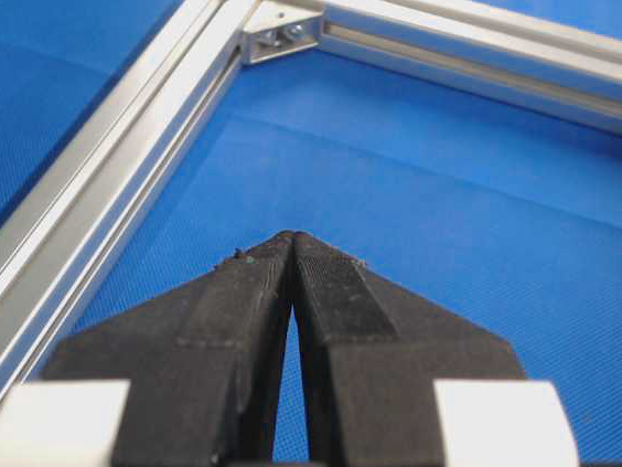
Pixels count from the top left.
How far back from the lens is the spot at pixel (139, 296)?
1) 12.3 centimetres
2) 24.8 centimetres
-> 2)
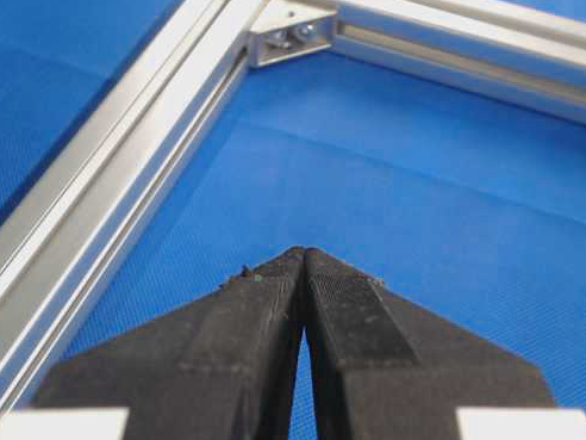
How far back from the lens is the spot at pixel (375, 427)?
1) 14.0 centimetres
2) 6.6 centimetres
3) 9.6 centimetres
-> 2)
